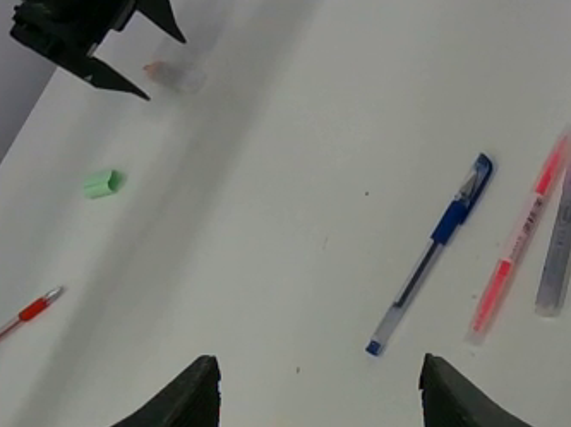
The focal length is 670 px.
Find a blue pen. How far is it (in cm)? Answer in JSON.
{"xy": [477, 179], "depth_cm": 43.5}
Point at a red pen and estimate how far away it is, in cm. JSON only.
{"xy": [31, 311], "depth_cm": 62.8}
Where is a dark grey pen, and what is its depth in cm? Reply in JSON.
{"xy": [561, 247], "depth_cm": 38.3}
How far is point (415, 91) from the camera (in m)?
0.506
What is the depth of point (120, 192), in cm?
64.6
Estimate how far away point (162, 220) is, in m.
0.594
